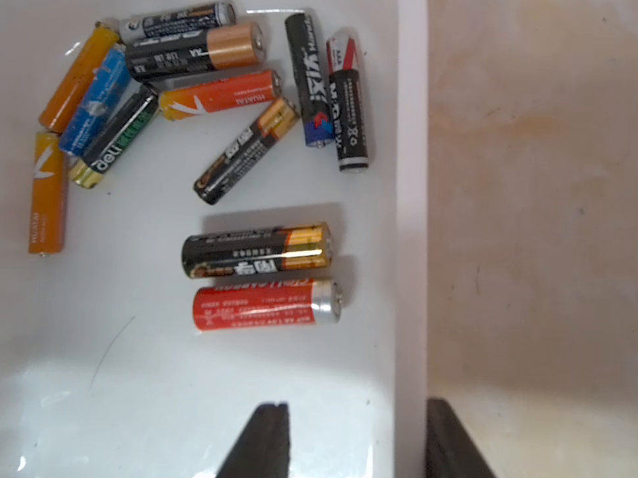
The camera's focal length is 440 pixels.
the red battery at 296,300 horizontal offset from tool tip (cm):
left: 1.7
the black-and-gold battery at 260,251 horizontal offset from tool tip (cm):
left: 2.9
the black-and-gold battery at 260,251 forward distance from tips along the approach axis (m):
0.059
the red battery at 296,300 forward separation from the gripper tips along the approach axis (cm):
4.8
